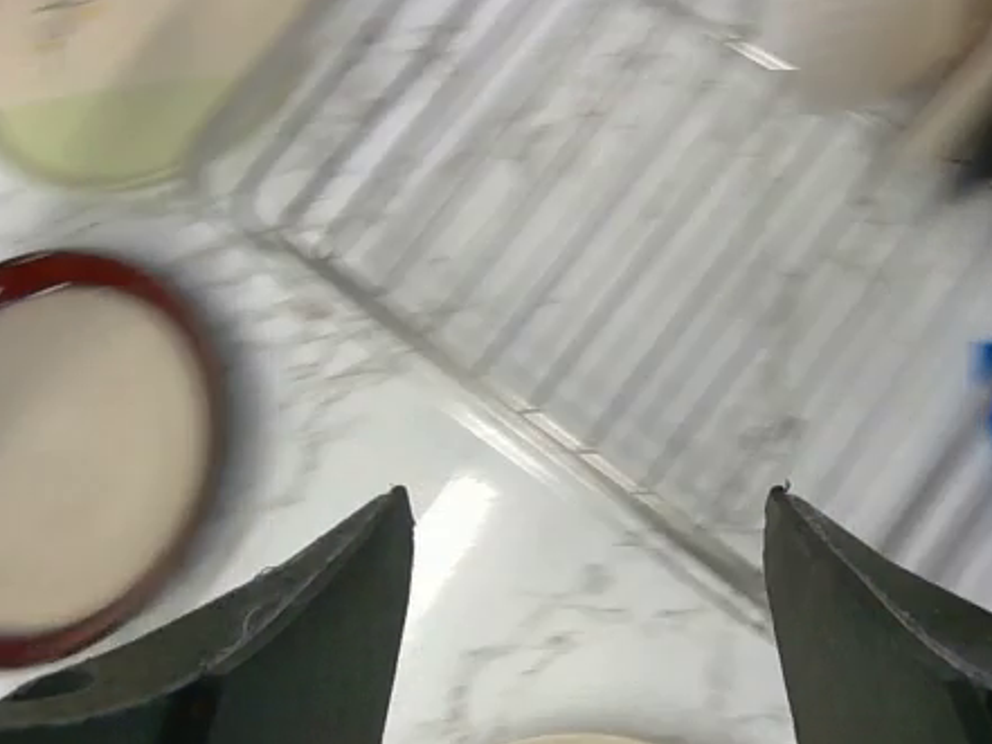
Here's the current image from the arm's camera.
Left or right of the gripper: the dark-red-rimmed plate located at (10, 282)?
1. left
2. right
1
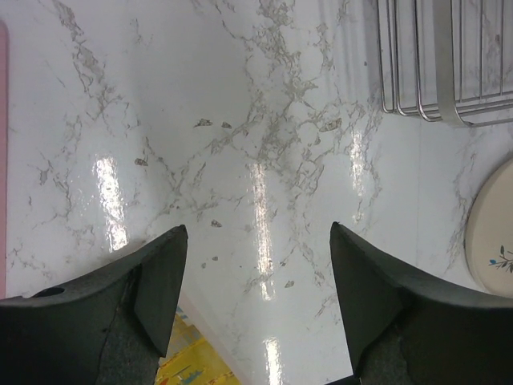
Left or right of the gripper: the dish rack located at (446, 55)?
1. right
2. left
1
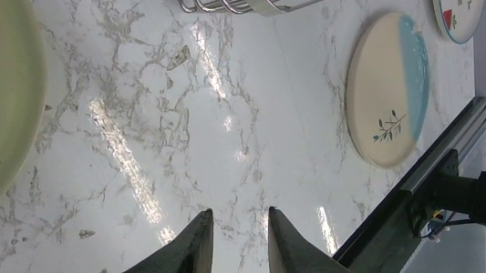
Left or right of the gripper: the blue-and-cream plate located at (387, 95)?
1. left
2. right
2
